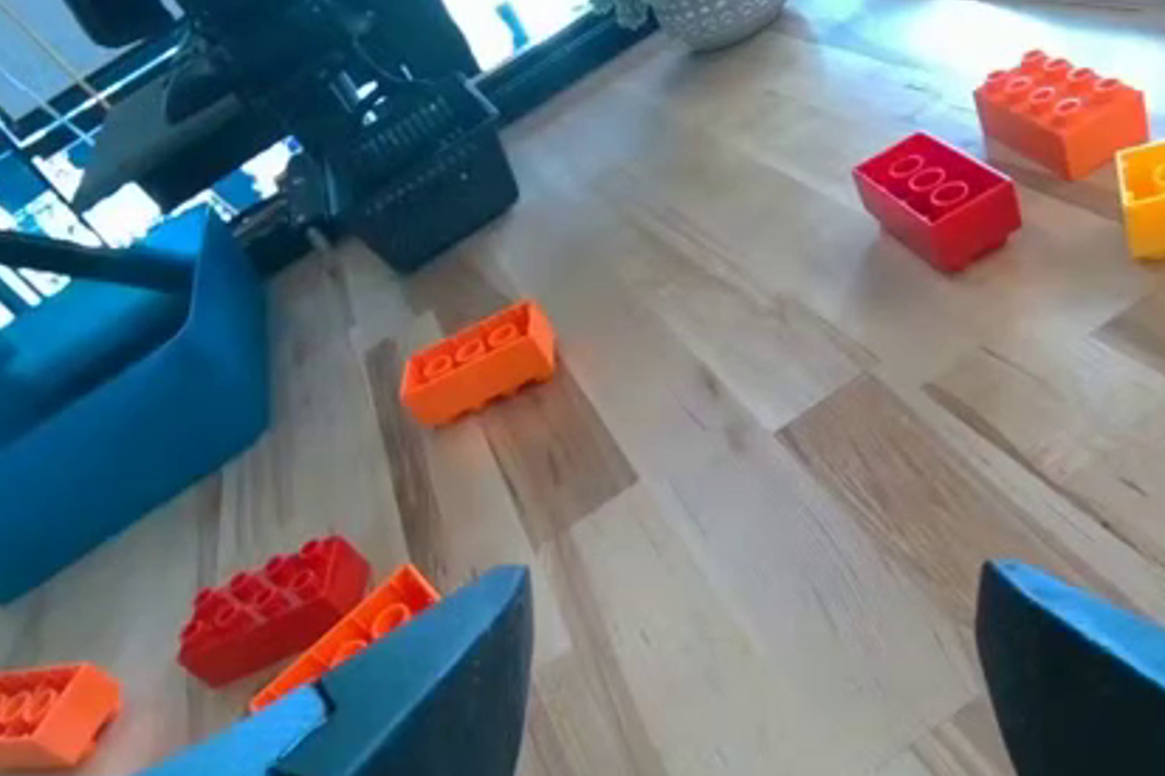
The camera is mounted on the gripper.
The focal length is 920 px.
**Question:** Which of the two, the red block at (937, 196) or the black basket at (430, 173), is further from the camera?
**Answer:** The black basket is more distant.

**Question:** Wider than 0.6 inches? I mean the red block at (937, 196).
**Answer:** Yes.

**Question:** What's the minimum gripper opening that fits around the black basket at (430, 173), in inches? Round it.
**Answer:** Looks like 4 inches.

**Question:** How long would a straight line from the black basket at (430, 173) to the orange block at (1059, 111) be, in inches? Round it.
**Answer:** The distance is about 13 inches.

**Question:** Give the depth of the orange block at (1059, 111) relative to the camera. (in inches) Round it.
**Answer:** Maybe 13 inches.

